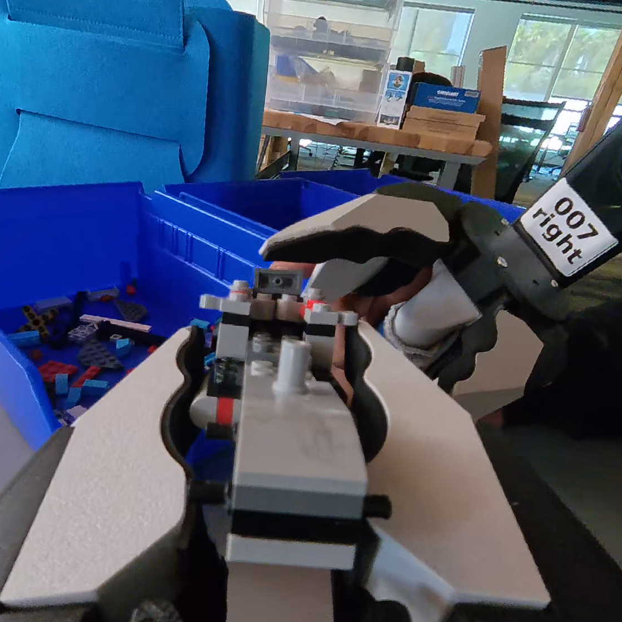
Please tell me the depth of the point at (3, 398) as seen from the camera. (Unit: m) That's 0.259 meters.
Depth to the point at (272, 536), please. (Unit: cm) Roughly 6.5 centimeters.
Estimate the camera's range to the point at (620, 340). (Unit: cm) The depth is 32.2 centimeters.
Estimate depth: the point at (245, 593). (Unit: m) Around 0.195 meters.
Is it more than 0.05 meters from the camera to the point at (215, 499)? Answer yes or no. yes
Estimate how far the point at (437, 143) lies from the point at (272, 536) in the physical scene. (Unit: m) About 1.634 meters, straight-line.
